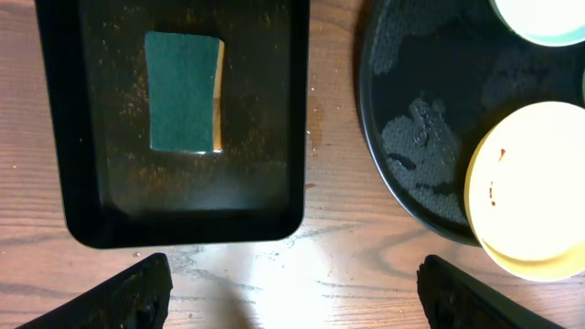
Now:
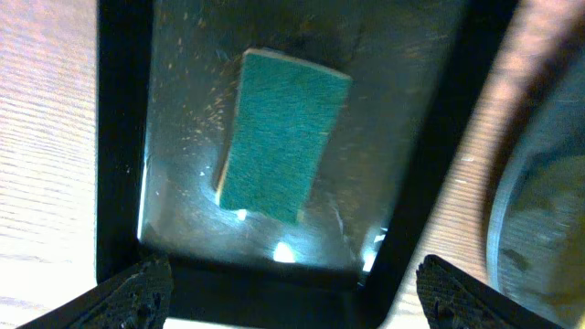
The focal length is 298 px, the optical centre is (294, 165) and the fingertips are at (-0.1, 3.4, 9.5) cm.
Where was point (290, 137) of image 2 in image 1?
[191, 88]
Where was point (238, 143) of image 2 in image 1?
[154, 97]
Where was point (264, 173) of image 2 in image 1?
[180, 117]
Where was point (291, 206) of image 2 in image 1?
[205, 137]
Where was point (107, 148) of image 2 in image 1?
[62, 128]
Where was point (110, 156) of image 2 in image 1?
[65, 134]
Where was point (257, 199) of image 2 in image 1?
[180, 139]
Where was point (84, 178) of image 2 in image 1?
[50, 162]
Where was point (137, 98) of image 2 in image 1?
[79, 89]
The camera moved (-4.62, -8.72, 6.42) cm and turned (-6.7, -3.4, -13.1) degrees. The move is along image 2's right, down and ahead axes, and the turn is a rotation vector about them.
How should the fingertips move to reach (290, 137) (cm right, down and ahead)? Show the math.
In image 1: (191, 88)
Lens distortion: small
Without the rotation = (191, 88) rotated by (6.7, 3.4, 13.1) degrees = (231, 31)
Shift in y = 31 − 137 = -106 px
Pixels from centre = 31 − 165 = -134 px
Depth = (focal length × move down − pixels from centre × move ahead) ÷ shift = (298 × (-8.72) − (-134) × 6.42) ÷ (-106) = (-2598.56 − (-860.28)) ÷ (-106) = -1738.28 ÷ (-106) = 16.4 cm
Right of the camera = (x − centre x) × depth ÷ focal length = (290 − 294) × 16.4 ÷ 298 = -0.2 cm
Down from the camera = (y − centre y) × depth ÷ focal length = (137 − 165) × 16.4 ÷ 298 = -1.5 cm
From the fingertips = (right, down, depth) − fingertips = (-0.2, -1.5, 16.4) − (-0.1, 3.4, 9.5) = (-0.1, -4.9, 6.9) cm
Between the fingers? no
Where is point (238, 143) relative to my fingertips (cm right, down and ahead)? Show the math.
In image 1: (154, 97)
Lens distortion: small
Without the rotation = (154, 97) rotated by (6.7, 3.4, 13.1) degrees = (193, 33)
Shift in y = 33 − 143 = -110 px
Pixels from centre = 33 − 165 = -132 px
Depth = (focal length × move down − pixels from centre × move ahead) ÷ shift = (298 × (-8.72) − (-132) × 6.42) ÷ (-110) = (-2598.56 − (-847.44)) ÷ (-110) = -1751.12 ÷ (-110) = 15.9 cm
Right of the camera = (x − centre x) × depth ÷ focal length = (238 − 294) × 15.9 ÷ 298 = -3.0 cm
Down from the camera = (y − centre y) × depth ÷ focal length = (143 − 165) × 15.9 ÷ 298 = -1.2 cm
From the fingertips = (right, down, depth) − fingertips = (-3.0, -1.2, 15.9) − (-0.1, 3.4, 9.5) = (-2.9, -4.6, 6.4) cm
Between the fingers? no
